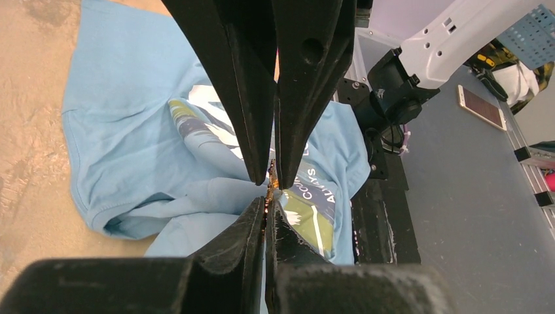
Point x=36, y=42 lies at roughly 33.8 cm from the camera.
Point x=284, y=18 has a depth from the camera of 8.4 cm.
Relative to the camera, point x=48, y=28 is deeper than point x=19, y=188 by 8.2 cm.
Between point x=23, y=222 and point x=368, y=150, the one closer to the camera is point x=23, y=222.
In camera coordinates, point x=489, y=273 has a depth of 46.7 cm.
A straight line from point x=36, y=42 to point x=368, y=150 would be 47.1 cm long.
